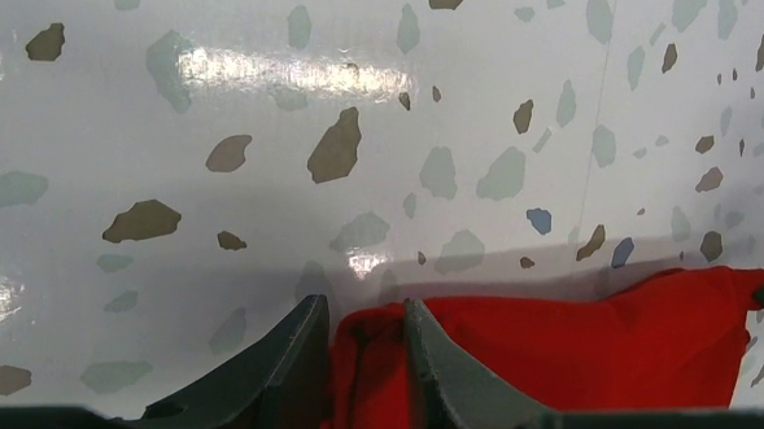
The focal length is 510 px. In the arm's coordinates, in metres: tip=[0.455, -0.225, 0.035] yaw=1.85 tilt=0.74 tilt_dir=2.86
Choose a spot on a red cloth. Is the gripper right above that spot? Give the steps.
Red cloth: at (659, 345)
Going straight down, the gripper lands at: (338, 283)
Offset right in the picture ≈ 0.126 m
Offset up in the picture ≈ -0.037 m
Picture right, in the arm's axes = (cos(yaw), sin(yaw)) = (cos(1.85), sin(1.85)) = (-0.276, 0.961)
Picture up, in the arm's axes = (-sin(yaw), cos(yaw)) = (-0.961, -0.276)
Move = offset right × picture right + offset up × picture up = 0.126 × (-0.276, 0.961) + (-0.037) × (-0.961, -0.276) = (0.001, 0.131) m
New position = tip + move = (0.455, -0.225) + (0.001, 0.131) = (0.456, -0.094) m
Length of the move = √(0.001² + 0.131²) = 0.131 m
Lined up (within 0.02 m)? 0.131 ≥ 0.02, so no
